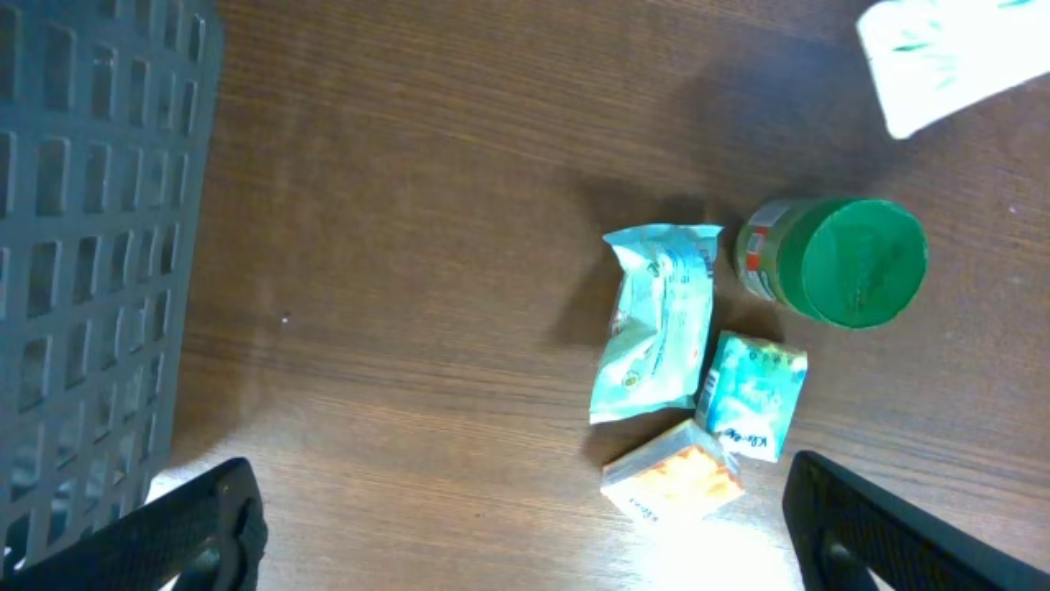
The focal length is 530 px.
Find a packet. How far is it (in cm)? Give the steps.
Pixel: (647, 383)
Opposite edges: (648, 410), (663, 224)
Size in pixels = sqrt((663 - 648)^2 + (410 - 224)^2) = 187 px
True size: about 11.2 cm
Depth = focal length * true size / size in pixels = 530 * 11.2 / 187 = 31.7 cm
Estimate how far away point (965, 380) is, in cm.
37.1
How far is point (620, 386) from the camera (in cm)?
31.8
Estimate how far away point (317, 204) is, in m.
0.33
